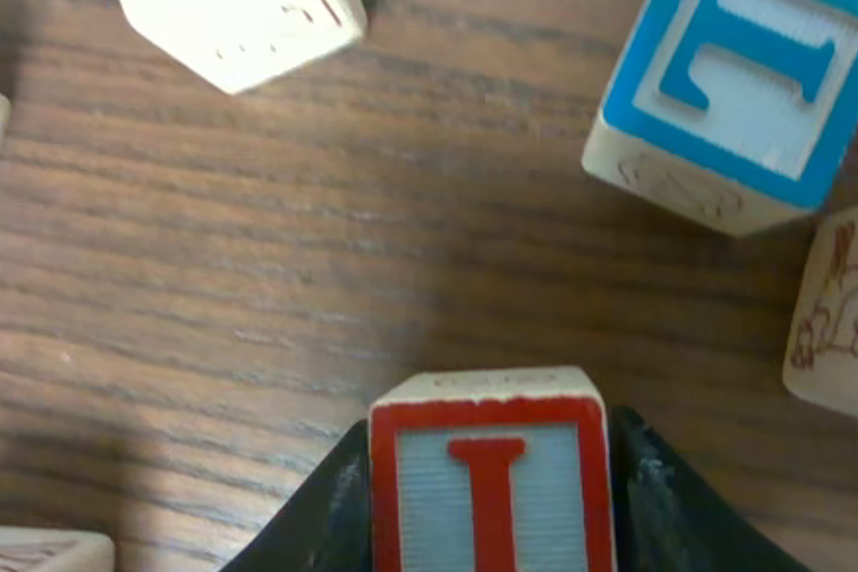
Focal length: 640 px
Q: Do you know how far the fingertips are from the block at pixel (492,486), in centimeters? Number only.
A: 1.9
